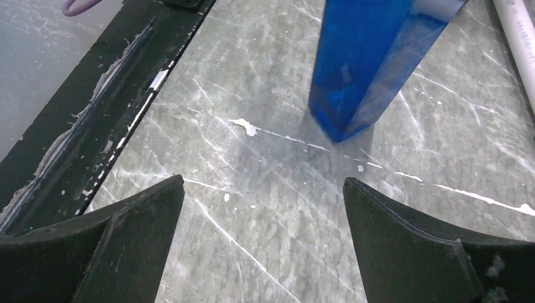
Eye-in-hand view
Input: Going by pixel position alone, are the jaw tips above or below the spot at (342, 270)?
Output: The jaw tips appear above the spot at (342, 270) in the image.
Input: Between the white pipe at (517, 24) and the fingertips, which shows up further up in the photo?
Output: In the photo, the white pipe at (517, 24) appears further up.
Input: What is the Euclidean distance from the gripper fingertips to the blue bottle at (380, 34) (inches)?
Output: Around 4 in, I'd say.
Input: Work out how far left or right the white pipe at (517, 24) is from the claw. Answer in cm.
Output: About 30 cm right.
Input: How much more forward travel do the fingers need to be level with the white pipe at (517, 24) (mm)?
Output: 242 mm more.
